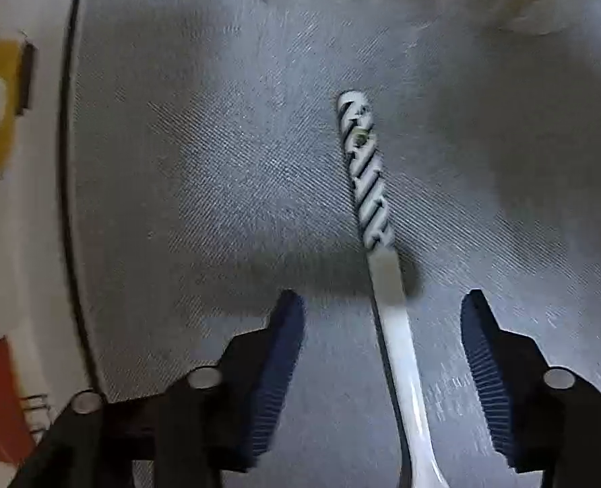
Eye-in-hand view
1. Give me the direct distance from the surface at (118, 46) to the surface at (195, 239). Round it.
8 cm
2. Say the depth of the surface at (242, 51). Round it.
14 cm
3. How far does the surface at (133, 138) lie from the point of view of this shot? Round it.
14 cm
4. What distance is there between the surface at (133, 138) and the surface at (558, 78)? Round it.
17 cm
